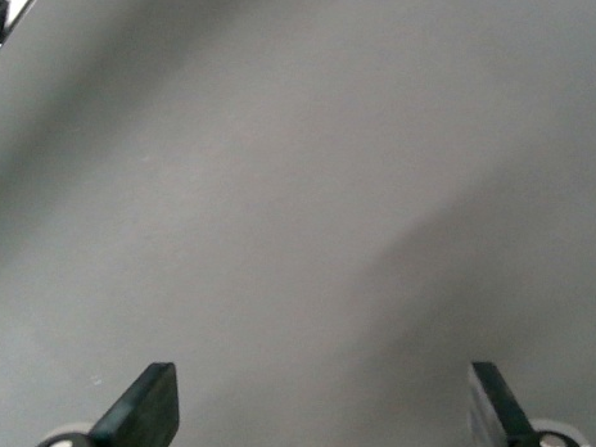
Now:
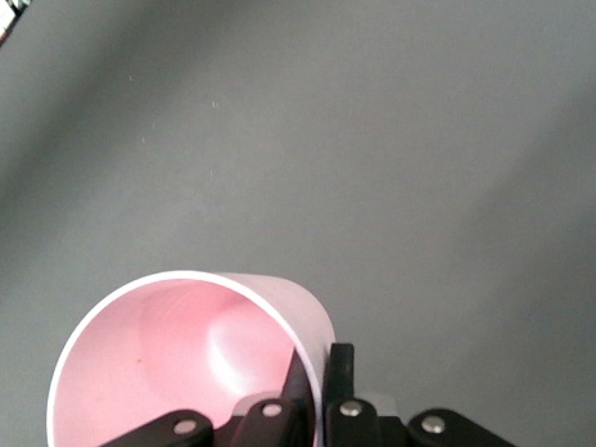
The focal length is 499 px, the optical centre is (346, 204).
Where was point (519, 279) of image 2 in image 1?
[396, 321]
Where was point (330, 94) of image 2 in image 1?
[241, 157]
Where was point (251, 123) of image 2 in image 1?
[176, 176]
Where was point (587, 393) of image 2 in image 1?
[451, 417]
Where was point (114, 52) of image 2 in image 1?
[63, 106]
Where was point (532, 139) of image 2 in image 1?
[408, 209]
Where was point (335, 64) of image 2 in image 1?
[245, 133]
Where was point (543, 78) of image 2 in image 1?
[418, 160]
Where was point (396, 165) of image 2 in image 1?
[295, 220]
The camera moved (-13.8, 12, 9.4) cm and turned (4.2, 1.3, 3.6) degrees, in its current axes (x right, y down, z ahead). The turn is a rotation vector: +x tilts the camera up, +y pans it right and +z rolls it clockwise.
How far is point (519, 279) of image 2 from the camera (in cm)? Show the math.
Same point in image 1: (396, 321)
Lens distortion: small
Without the rotation = (396, 321) rotated by (-4.2, -1.3, -3.6) degrees = (394, 357)
Disparity in x = 394 - 519 = -125 px
Pixels from centre = 394 - 346 = 48 px
Depth = (focal length * move right - pixels from centre * move ahead) / disparity = (499 * (-13.8) - 48 * 9.4) / (-125) = (-6886.2 - 451.2) / (-125) = -7337.4 / (-125) = 58.7 cm
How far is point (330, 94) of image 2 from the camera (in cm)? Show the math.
Same point in image 1: (241, 157)
Lens distortion: small
Without the rotation = (241, 157) rotated by (-4.2, -1.3, -3.6) degrees = (228, 201)
Disparity in y = 201 - 94 = 107 px
Pixels from centre = 201 - 204 = -3 px
Depth = (focal length * move down - pixels from centre * move ahead) / disparity = (499 * 12 - (-3) * 9.4) / 107 = (5988 - (-28.2)) / 107 = 6016.2 / 107 = 56.2 cm
